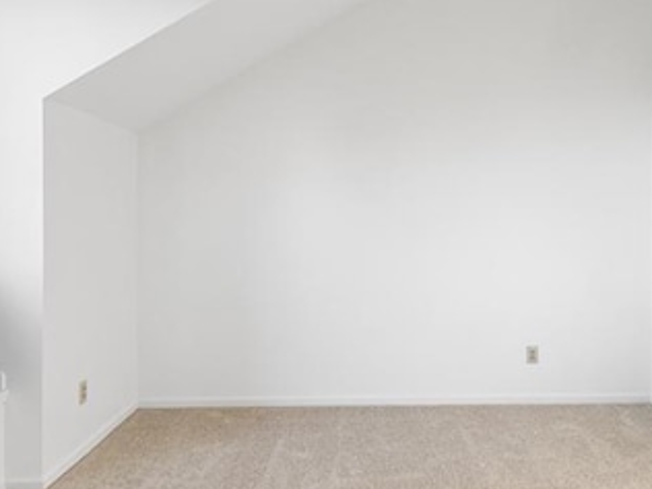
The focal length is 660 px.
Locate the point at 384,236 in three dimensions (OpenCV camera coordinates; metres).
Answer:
(0.41, -0.06, 4.49)

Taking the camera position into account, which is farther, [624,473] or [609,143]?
[609,143]

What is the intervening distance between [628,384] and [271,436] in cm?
243

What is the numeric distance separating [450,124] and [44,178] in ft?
8.32

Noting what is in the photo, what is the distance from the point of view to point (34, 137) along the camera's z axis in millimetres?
3215

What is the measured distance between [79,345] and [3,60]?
4.83 ft

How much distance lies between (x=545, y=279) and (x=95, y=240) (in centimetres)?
286

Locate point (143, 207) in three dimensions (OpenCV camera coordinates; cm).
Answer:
(-120, -25, 455)

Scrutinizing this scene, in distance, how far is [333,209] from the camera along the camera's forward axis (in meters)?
4.50

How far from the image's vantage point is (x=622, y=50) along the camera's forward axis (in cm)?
433

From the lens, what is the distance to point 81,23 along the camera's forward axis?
319 cm

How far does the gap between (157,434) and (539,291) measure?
102 inches

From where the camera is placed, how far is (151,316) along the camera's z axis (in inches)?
180

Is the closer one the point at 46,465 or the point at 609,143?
the point at 46,465

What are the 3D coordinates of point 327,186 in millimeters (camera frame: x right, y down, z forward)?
(20, -395, 4501)

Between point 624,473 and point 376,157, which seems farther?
point 376,157

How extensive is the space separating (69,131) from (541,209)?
2.95 metres

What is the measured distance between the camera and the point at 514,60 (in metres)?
4.39

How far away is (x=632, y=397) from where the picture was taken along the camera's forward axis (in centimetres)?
435

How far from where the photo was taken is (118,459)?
3.60m

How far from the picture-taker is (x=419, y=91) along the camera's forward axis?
14.6 ft
